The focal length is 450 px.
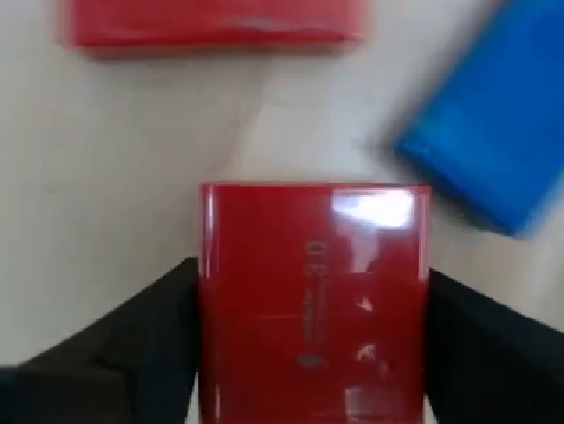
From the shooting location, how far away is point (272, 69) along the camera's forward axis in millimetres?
110

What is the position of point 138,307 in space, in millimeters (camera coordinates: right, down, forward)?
(-25, 16, 77)

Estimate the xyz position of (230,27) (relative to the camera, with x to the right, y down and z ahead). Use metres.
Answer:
(-0.011, -0.039, 0.093)

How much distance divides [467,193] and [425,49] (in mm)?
39

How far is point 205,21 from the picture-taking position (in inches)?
3.63

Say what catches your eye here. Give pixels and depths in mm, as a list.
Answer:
- red block (314, 303): 86 mm

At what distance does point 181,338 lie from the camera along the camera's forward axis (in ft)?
0.263

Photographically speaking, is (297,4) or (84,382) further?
(297,4)

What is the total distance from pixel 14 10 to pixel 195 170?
5.6 cm

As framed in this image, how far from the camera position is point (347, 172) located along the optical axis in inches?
4.49

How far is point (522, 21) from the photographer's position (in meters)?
0.100

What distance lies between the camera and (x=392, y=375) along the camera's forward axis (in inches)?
3.44

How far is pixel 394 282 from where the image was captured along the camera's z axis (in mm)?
87

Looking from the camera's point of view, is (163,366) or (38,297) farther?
(38,297)

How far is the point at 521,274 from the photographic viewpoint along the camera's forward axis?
4.82 inches

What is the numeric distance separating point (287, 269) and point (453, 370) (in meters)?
0.034

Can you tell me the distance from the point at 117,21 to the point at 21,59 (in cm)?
3.0

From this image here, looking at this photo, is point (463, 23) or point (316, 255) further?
point (463, 23)
